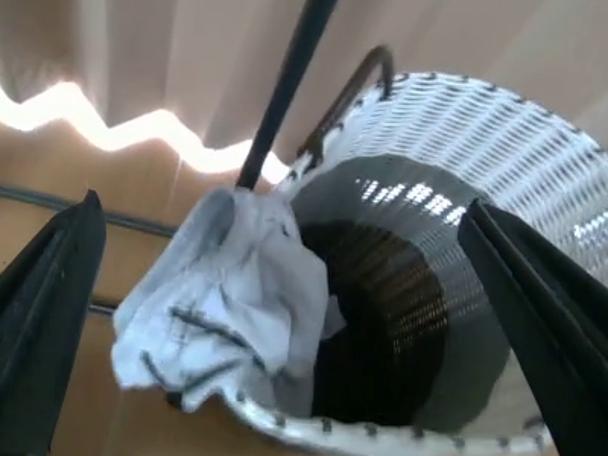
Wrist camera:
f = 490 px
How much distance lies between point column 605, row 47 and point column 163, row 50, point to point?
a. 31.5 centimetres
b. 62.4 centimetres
b

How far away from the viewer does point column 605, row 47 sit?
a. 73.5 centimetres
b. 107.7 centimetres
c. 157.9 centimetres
a

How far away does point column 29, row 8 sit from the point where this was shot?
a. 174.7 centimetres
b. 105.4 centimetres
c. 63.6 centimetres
c

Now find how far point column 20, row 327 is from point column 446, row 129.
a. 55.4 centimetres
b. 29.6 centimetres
a

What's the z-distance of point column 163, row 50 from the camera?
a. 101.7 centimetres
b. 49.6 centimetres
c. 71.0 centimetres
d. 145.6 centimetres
c

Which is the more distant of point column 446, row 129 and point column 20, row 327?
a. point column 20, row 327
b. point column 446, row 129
b

